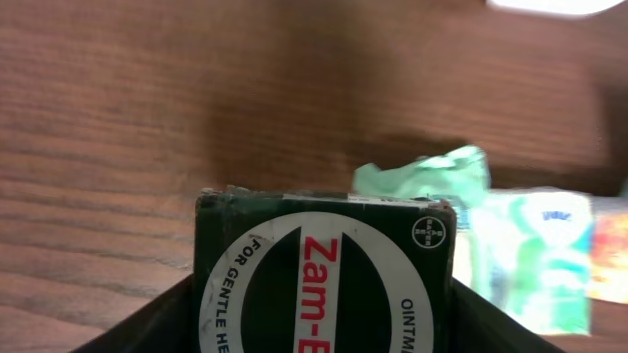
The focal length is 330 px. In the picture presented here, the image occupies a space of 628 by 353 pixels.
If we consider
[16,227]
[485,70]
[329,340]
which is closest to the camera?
[329,340]

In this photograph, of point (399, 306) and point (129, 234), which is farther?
point (129, 234)

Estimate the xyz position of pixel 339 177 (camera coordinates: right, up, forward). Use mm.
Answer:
(14, -1, 175)

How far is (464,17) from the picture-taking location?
0.19 m

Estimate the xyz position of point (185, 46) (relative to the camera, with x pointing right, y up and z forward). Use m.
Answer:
(-0.065, 0.065, 0.163)

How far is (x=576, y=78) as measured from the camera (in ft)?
0.67

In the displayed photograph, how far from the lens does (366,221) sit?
74 millimetres

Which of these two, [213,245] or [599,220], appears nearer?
[213,245]

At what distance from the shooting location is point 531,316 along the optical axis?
0.16 meters

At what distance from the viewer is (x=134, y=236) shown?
6.13 inches

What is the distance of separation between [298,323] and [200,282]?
2.4 cm

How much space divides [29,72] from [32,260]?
87 mm

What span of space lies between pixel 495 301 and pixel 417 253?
0.12 meters

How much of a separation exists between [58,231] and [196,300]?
119 mm

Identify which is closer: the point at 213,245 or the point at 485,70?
the point at 213,245

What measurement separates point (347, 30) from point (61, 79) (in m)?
0.14

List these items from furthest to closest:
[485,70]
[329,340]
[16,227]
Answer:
[485,70] → [16,227] → [329,340]

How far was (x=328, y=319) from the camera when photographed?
0.239 ft

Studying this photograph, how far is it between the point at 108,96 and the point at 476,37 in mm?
205

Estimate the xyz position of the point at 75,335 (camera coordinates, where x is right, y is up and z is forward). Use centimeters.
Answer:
(-11.1, -7.4, 15.0)

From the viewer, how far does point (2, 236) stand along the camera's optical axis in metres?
0.15

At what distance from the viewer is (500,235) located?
6.20 inches

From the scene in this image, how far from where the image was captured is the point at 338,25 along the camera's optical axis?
17.8cm
